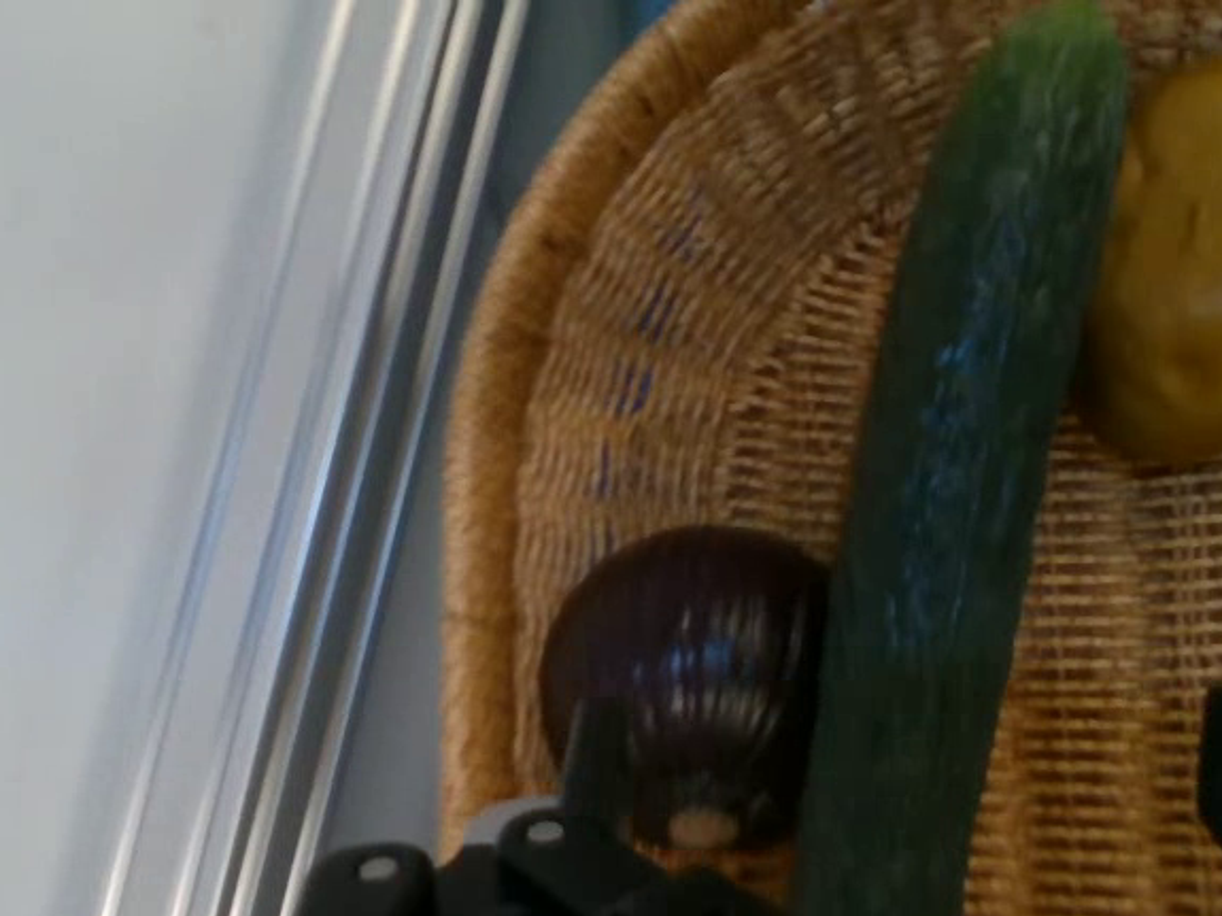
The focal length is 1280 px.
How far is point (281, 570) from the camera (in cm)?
45.3
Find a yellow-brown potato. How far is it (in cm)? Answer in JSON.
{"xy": [1220, 258], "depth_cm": 27.4}
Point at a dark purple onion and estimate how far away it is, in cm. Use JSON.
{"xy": [691, 668], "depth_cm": 28.0}
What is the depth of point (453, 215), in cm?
49.0
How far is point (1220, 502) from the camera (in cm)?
31.1
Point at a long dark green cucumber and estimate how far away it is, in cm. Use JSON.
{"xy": [955, 489], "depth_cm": 25.8}
